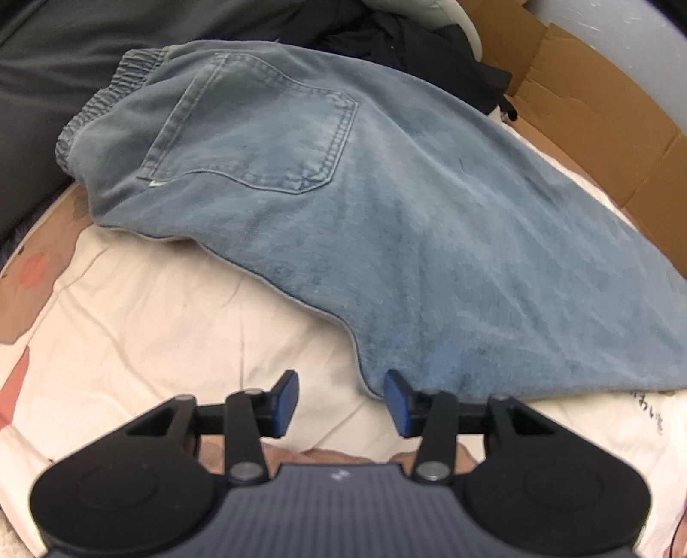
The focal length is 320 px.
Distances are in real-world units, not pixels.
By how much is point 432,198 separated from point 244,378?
18.1cm

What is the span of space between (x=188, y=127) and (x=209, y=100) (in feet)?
0.093

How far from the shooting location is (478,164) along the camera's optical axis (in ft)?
0.844

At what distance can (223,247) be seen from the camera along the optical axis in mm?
179

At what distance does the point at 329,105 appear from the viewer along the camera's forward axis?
9.61 inches

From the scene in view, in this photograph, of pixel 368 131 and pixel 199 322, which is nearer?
pixel 199 322

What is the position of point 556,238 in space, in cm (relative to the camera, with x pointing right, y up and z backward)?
(20.3, 5.8, -25.1)

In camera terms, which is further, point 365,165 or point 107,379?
point 365,165

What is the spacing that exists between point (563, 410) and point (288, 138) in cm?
30.0

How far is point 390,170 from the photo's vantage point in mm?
227

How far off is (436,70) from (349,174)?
0.180 m

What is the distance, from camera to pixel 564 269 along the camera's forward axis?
0.783 feet

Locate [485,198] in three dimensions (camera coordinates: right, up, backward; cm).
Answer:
(12.0, 8.5, -24.1)

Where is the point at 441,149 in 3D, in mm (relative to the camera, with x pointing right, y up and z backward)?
(87, 134, -253)

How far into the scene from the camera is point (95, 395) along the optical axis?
15.1 cm

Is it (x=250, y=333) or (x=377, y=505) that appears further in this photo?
(x=250, y=333)

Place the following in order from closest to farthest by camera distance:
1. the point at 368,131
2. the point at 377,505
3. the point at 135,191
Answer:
the point at 377,505 < the point at 135,191 < the point at 368,131

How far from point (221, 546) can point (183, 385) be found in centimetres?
15.0

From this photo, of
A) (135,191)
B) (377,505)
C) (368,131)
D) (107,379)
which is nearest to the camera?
(377,505)

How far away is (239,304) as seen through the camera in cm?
19.0

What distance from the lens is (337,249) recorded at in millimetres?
197

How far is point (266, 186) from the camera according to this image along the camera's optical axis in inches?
8.15

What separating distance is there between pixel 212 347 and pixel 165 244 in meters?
0.087
